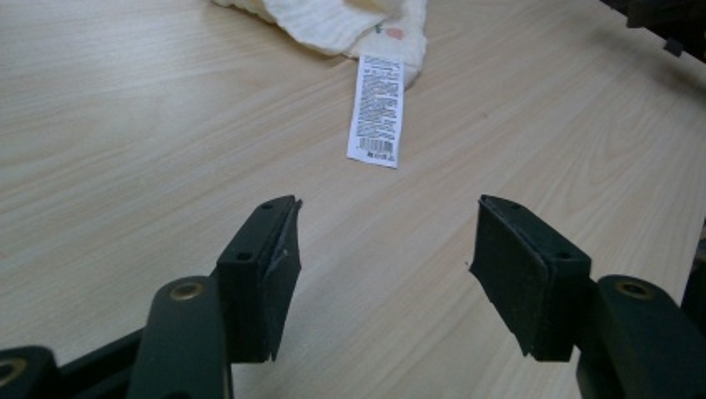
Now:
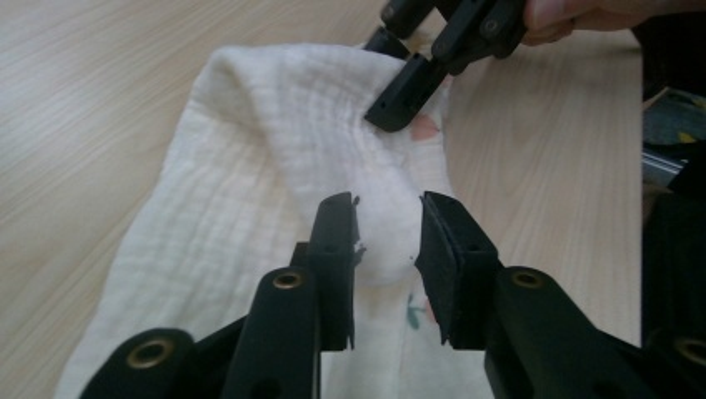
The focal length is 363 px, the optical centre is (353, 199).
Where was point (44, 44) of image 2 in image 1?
out of view
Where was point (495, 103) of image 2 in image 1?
[595, 126]
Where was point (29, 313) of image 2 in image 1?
[250, 111]
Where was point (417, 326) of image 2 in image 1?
hidden
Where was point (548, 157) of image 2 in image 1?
[630, 175]
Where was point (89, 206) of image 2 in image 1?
[294, 69]
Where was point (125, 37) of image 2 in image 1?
out of view
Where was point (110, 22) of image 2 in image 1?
out of view
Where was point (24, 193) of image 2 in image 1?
[253, 44]
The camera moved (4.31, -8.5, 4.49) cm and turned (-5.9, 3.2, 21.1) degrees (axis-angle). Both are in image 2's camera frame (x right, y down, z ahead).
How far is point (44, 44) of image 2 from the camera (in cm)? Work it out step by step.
Same point in image 1: out of view, so can't triangulate
Estimated depth ≈ 22.5 cm
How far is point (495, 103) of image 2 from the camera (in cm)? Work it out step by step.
Same point in image 1: (595, 126)
Lens distortion: small
Without the rotation = (595, 126) rotated by (5.9, -3.2, -21.1) degrees = (527, 10)
Shift in y = 10 - 103 = -93 px
Pixels from centre = 10 - 199 = -189 px
Depth = (focal length × move down - pixels from centre × move ahead) / shift = (363 × (-8.5) - (-189) × 4.49) / (-93) = (-3085.5 - (-848.61)) / (-93) = -2236.89 / (-93) = 24.1 cm
